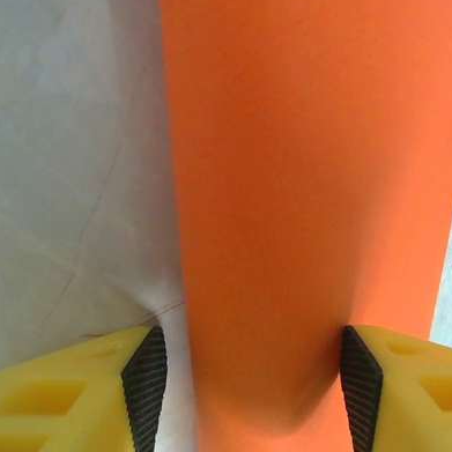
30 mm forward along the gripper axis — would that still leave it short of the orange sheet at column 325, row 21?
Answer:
no
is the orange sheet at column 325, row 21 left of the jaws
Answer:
no
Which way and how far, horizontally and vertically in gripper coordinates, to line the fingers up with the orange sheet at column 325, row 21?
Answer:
right: 13 mm, then up: 62 mm
